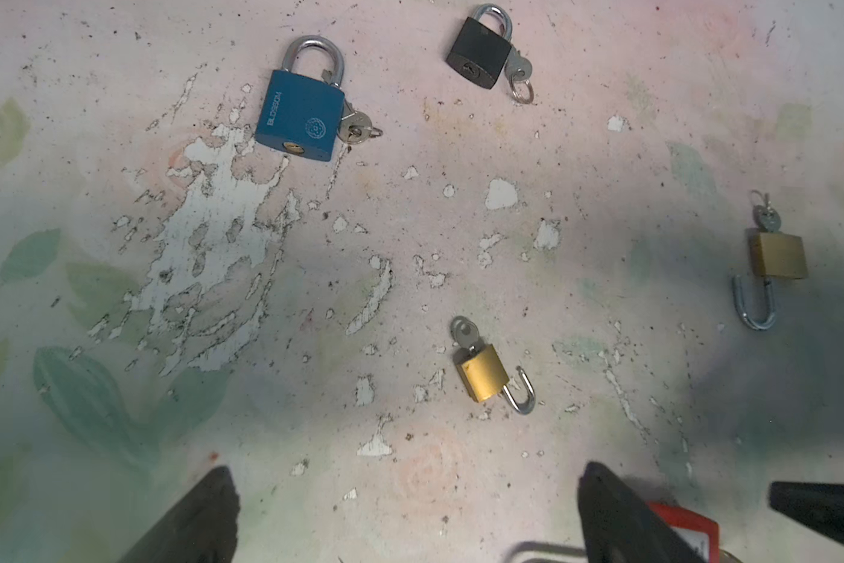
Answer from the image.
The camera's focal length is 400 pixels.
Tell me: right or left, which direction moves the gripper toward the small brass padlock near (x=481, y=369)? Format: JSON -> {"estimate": "right"}
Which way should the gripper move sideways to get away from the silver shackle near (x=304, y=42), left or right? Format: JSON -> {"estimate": "right"}
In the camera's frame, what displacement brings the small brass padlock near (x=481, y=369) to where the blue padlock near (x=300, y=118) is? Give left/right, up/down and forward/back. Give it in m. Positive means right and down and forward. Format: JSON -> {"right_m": -0.090, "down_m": -0.116, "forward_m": -0.001}
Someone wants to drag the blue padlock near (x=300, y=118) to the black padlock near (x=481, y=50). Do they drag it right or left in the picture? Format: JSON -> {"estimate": "right"}
